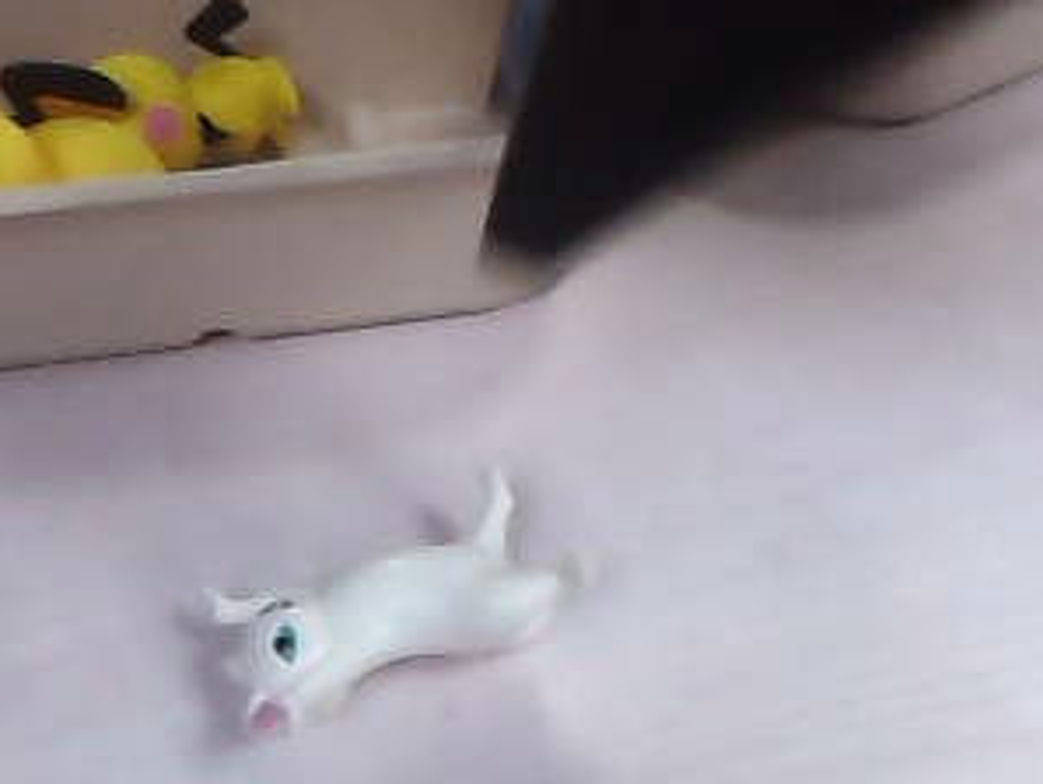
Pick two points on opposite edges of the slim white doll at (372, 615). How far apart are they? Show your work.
Physical size ≈ 5.0 cm
Edges: (232, 676), (512, 556)
Size in pixels = sqrt((512 - 232)^2 + (676 - 556)^2) = 305 px
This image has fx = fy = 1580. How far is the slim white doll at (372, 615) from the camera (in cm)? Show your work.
Depth = focal length * physical size / size in pixels = 1580 * 5.0 / 305 = 25.9 cm
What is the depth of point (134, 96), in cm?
32.7
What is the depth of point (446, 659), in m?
0.25
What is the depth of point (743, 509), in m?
0.28
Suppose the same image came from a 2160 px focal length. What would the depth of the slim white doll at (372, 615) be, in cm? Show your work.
Depth = focal length * physical size / size in pixels = 2160 * 5.0 / 305 = 35.4 cm
